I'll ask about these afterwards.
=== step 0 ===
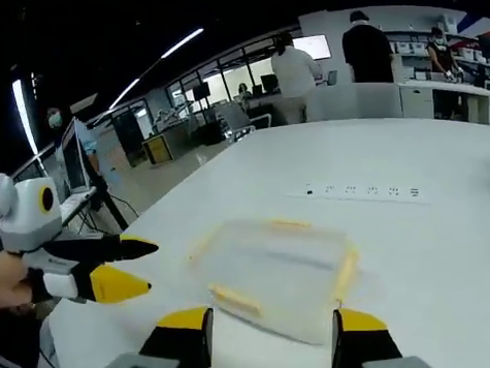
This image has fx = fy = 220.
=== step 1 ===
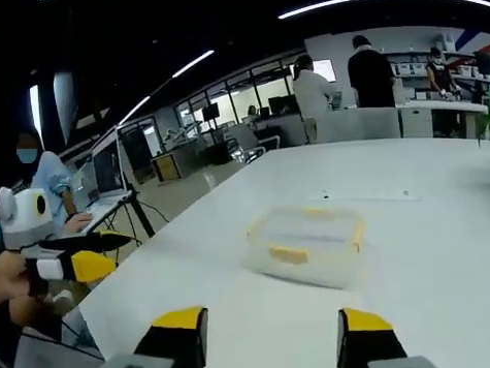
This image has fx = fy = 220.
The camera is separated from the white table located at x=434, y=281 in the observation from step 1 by 19.5 cm.
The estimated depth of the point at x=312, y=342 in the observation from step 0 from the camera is 17.0 cm.
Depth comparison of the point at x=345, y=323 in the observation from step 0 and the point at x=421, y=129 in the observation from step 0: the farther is the point at x=421, y=129 in the observation from step 0.
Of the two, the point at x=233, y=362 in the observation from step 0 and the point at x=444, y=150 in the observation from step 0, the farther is the point at x=444, y=150 in the observation from step 0.
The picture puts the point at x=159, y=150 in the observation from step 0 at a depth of 458.8 cm.
